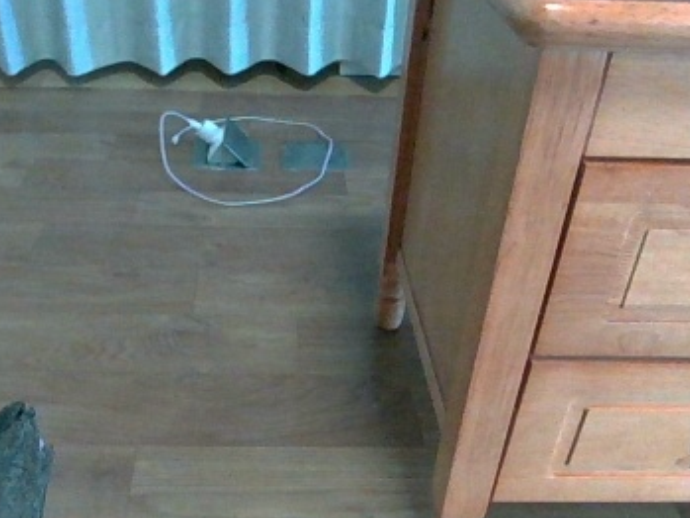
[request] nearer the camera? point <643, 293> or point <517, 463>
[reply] Point <643, 293>.
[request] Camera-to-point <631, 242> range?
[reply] 507 mm.
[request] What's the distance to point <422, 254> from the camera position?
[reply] 802 mm.
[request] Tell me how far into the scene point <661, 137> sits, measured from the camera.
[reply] 468 mm.
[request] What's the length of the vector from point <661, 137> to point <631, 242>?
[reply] 71 mm.
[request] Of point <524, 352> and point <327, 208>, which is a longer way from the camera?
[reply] Point <327, 208>.
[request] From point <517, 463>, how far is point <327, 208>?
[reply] 738 mm.
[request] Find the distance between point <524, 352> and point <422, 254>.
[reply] 267 mm.
